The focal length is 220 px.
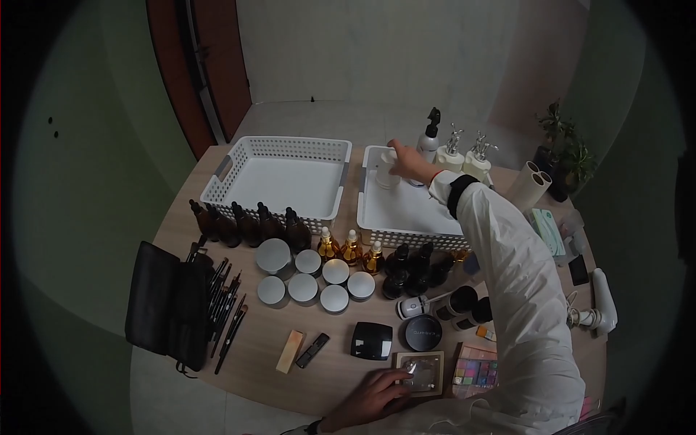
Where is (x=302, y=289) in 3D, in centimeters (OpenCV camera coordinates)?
(-8.9, 14.3, 36.8)

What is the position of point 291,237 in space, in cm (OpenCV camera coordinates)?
(-11.4, 5.4, 39.9)

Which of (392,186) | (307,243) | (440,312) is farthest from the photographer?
(392,186)

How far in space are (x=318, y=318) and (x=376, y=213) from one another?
268 millimetres

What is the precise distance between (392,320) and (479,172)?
39.5 cm

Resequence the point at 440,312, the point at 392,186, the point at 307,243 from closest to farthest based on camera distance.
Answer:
the point at 440,312 → the point at 307,243 → the point at 392,186

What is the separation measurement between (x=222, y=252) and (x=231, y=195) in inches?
7.03

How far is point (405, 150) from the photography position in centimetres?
45.0

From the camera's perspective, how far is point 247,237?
0.441m

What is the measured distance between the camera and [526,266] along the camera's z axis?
0.189 meters

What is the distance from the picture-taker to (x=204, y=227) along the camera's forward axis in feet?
1.355

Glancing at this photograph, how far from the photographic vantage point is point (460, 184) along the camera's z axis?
0.312 meters

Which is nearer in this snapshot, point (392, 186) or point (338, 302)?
point (338, 302)

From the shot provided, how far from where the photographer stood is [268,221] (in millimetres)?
402

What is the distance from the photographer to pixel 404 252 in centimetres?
37.0

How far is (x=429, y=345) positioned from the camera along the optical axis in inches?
12.81

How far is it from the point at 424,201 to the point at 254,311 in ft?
1.526

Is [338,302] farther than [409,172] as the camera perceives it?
No

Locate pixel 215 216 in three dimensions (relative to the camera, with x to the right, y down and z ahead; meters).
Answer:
(-0.278, 0.017, 0.390)

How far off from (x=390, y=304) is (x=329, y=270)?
135 millimetres

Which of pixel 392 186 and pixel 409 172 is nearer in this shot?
pixel 409 172

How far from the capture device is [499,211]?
0.247m

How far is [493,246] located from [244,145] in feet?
2.137
